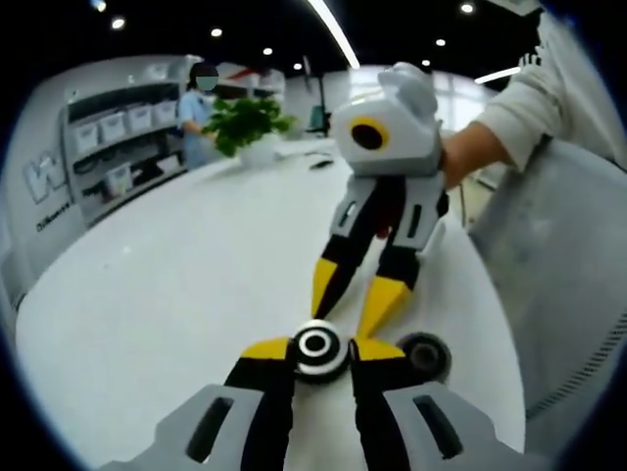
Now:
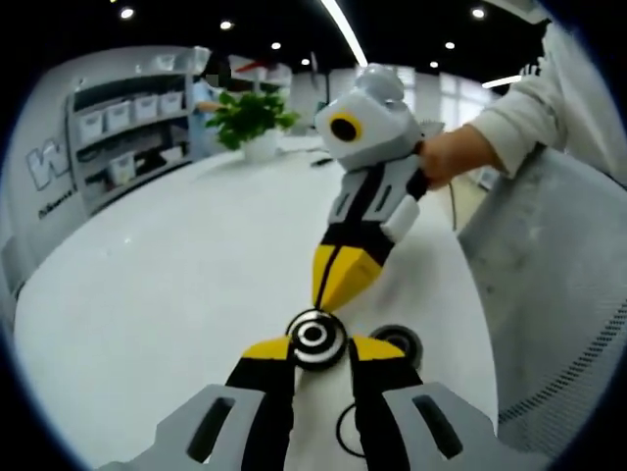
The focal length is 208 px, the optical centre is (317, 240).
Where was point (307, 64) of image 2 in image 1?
[299, 68]
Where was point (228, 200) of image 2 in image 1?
[228, 208]
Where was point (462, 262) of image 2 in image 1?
[478, 262]
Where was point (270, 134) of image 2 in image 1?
[267, 139]
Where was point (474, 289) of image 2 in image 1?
[493, 290]
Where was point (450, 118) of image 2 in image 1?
[445, 116]
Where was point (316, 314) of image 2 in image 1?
moved
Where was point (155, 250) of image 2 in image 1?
[153, 264]
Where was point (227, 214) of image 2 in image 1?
[228, 222]
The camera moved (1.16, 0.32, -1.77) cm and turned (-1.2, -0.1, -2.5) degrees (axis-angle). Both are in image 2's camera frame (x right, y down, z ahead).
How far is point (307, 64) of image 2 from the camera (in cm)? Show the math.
In image 1: (299, 68)
Lens distortion: too large to triangulate
Depth: about 352.0 cm
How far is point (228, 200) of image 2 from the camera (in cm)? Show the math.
In image 1: (228, 208)
Lens distortion: too large to triangulate
Depth: about 41.4 cm
